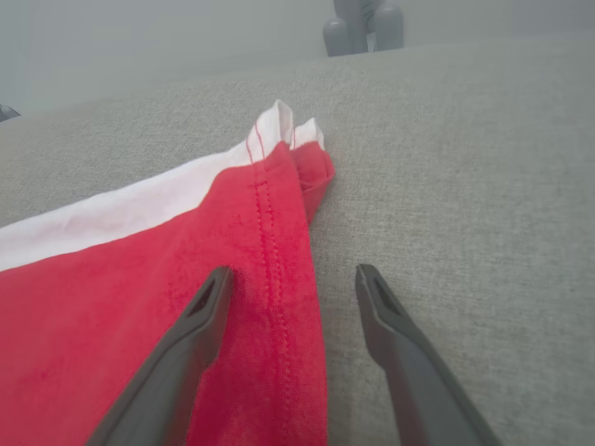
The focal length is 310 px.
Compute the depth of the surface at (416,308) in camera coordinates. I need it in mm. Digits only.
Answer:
115
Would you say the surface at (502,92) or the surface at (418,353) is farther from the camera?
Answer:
surface at (502,92)
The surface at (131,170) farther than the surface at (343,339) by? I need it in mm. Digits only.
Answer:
94
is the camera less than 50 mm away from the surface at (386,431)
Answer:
No.
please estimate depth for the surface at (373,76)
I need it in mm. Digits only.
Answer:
202
